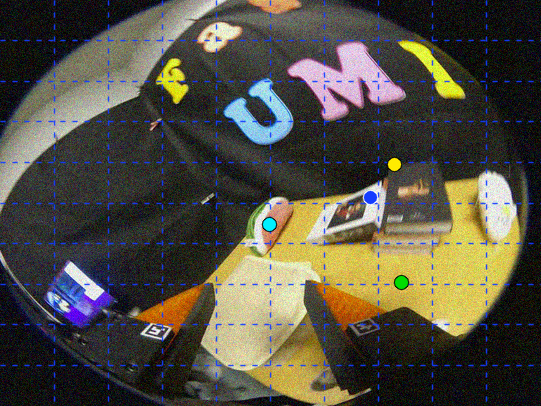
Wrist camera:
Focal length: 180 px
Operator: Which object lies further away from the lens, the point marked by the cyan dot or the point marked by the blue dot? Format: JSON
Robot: {"estimate": "point marked by the cyan dot"}
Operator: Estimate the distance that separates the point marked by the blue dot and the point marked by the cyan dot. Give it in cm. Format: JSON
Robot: {"estimate_cm": 38.6}
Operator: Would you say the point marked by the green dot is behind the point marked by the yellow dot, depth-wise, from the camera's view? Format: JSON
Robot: {"estimate": false}
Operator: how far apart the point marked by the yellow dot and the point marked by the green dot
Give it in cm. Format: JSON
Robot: {"estimate_cm": 53.5}
